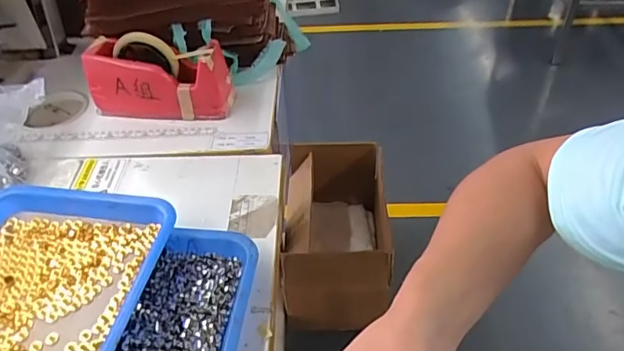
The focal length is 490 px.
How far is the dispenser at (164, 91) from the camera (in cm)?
72.5
